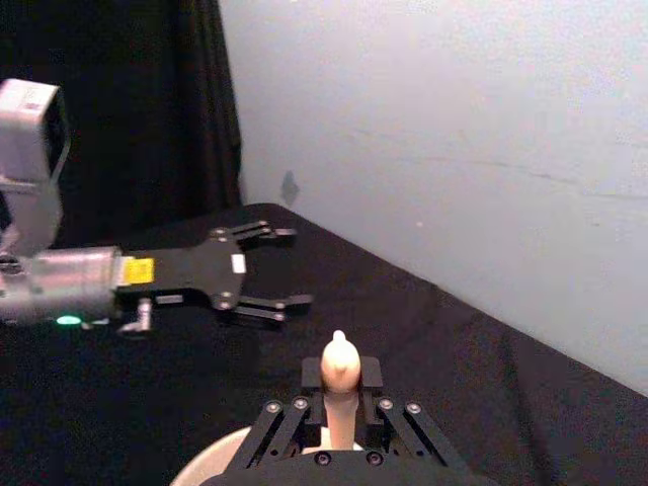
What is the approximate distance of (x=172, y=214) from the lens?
912 mm

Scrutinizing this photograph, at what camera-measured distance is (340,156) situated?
630 mm

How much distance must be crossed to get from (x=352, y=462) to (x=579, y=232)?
369 millimetres

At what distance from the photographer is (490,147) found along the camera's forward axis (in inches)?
16.57

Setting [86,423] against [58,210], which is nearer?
[58,210]

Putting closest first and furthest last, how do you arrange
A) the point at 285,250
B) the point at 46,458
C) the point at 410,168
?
the point at 46,458 → the point at 410,168 → the point at 285,250

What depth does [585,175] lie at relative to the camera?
1.164 feet

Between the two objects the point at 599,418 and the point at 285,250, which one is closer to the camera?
the point at 599,418

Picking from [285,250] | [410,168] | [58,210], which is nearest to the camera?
[58,210]

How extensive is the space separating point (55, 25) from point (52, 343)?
586 mm

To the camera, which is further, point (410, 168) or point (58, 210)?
point (410, 168)

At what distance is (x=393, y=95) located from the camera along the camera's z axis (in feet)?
1.666

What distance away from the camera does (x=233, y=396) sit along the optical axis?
1.214ft

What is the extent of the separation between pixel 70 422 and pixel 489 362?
1.290 feet

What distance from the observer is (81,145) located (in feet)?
2.540

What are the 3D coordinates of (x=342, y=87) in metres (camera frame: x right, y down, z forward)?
(0.031, -0.228, 0.582)

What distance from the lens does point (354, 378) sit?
0.485 feet

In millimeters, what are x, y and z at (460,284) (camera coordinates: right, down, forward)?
(175, 52, 505)

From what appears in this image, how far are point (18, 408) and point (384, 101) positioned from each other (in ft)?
1.702

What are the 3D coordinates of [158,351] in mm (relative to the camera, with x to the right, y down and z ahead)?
(-177, 118, 430)

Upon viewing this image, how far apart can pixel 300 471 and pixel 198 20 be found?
2.944ft

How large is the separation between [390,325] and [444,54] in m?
0.308

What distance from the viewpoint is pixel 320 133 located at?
65.8 centimetres
